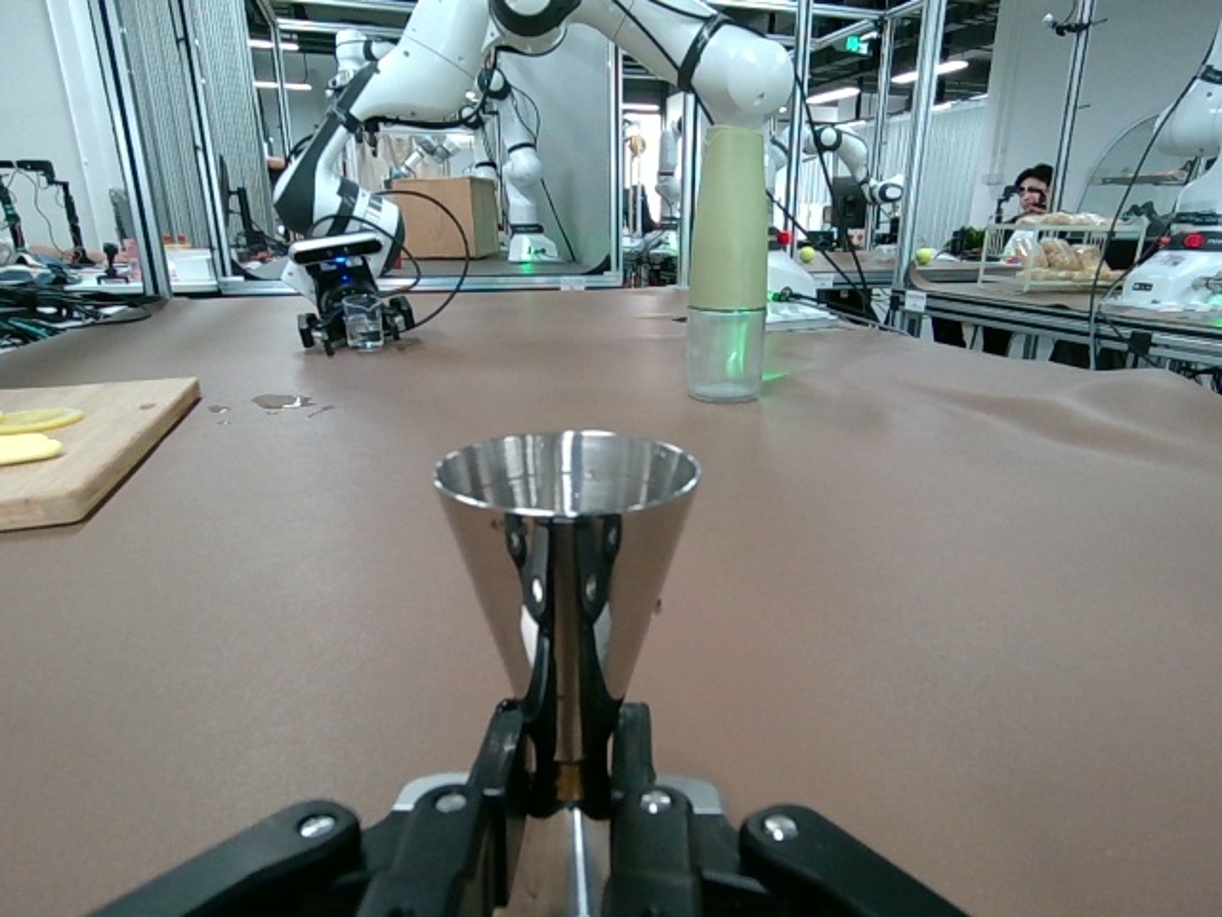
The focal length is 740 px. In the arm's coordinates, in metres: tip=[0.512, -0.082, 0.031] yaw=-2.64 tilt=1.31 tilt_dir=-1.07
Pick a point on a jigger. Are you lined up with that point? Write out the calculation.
Jigger: at (569, 518)
Where the gripper would land if it went straight down: (578, 890)
Offset right in the picture ≈ 0.004 m
Offset up in the picture ≈ -0.024 m, ignoring height (the point only appears above the landing spot because of the viewpoint)
Picture right, in the arm's axes = (cos(yaw), sin(yaw)) = (cos(-2.64), sin(-2.64)) = (-0.877, -0.481)
Picture up, in the arm's axes = (-sin(yaw), cos(yaw)) = (0.481, -0.877)
Move = offset right × picture right + offset up × picture up = 0.004 × (-0.877, -0.481) + (-0.024) × (0.481, -0.877) = (-0.015, 0.019) m
Goal = tip + move = (0.512, -0.082) + (-0.015, 0.019) = (0.497, -0.063) m
Distance to move = √((-0.015)² + 0.019²) = 0.024 m
Lined up (within 0.02 m)? 0.024 ≥ 0.02, so no
